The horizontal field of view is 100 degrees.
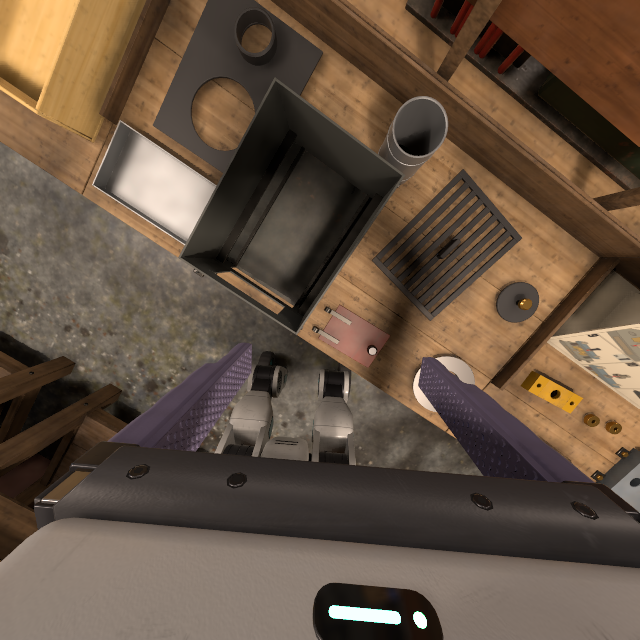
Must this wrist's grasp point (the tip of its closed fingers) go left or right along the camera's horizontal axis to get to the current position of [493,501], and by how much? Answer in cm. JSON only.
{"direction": "right", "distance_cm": 2.9}

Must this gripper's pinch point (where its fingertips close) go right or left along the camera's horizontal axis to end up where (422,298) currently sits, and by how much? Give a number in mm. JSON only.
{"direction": "right", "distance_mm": 211}

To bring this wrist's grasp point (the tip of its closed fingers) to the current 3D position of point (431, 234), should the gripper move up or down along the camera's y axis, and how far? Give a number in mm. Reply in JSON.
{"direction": "up", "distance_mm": 211}

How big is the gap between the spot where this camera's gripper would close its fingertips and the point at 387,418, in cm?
145.3

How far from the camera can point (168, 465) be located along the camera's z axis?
67 mm

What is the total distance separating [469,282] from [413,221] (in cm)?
17.8

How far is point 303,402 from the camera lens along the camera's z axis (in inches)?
59.24

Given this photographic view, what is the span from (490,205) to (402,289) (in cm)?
23.6

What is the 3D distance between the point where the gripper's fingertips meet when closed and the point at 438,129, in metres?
0.42

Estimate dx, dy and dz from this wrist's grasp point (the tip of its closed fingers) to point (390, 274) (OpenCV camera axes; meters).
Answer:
(0.139, -0.132, 0.366)

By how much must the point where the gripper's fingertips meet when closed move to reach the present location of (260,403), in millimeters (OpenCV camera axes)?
(-203, 233, 651)

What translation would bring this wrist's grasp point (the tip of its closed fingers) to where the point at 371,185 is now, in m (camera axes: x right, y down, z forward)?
(0.074, -0.259, 0.240)

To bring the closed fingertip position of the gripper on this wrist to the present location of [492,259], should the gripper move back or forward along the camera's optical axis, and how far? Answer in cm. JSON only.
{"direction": "forward", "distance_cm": 35.3}

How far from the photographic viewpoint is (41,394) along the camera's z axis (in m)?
1.54

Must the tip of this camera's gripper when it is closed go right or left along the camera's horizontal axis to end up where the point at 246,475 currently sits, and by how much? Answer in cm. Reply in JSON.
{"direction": "left", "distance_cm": 3.0}

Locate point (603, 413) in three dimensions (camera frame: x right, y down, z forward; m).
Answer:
(0.670, 0.221, 0.631)

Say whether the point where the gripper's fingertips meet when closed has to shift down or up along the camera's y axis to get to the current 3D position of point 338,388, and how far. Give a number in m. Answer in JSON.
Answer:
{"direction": "down", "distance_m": 0.209}

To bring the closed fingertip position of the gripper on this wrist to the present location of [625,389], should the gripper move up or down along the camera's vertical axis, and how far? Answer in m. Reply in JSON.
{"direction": "down", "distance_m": 0.119}

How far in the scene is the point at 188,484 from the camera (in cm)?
6.2
